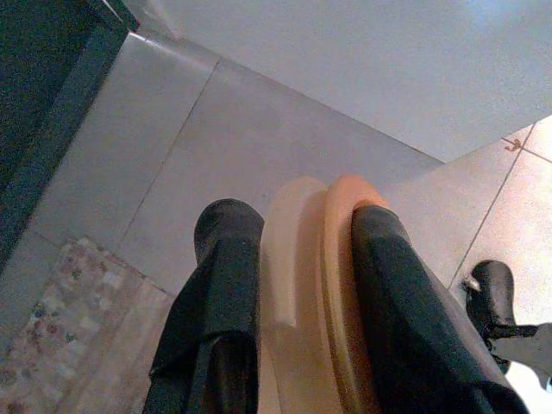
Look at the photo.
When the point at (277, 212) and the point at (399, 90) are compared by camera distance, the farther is the point at (399, 90).
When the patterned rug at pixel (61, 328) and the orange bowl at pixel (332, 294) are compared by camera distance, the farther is the patterned rug.
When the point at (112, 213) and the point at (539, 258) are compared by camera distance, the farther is the point at (112, 213).
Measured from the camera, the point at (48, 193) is 28.8 inches away.
